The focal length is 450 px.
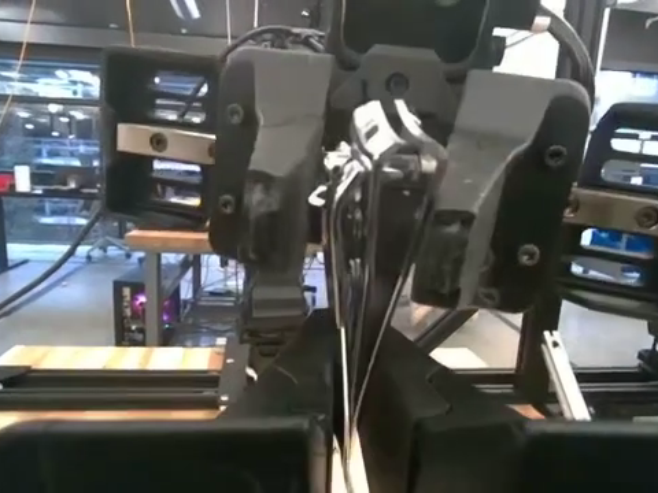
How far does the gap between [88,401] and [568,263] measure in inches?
22.32

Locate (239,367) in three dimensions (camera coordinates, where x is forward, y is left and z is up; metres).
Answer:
(0.613, 0.126, -0.170)

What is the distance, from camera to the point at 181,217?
0.157 metres

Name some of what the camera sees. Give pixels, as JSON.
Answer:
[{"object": "thin silver tube", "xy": [343, 356]}]

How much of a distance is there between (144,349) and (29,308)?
115.94 inches

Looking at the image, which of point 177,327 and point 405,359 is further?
point 177,327

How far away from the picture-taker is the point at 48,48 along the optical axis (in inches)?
153.31

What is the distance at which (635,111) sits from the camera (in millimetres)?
134

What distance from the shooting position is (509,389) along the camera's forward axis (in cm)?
62.2

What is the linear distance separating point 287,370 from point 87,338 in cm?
296.5

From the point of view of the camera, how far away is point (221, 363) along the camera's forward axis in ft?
2.191

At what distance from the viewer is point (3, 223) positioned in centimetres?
410.9

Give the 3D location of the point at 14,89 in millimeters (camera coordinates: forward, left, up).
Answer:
(3899, 2891, 1443)

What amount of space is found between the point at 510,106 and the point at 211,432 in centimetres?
11.0

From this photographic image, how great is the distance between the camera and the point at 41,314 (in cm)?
290.3

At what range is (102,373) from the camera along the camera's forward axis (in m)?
0.591

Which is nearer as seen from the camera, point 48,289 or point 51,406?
point 51,406
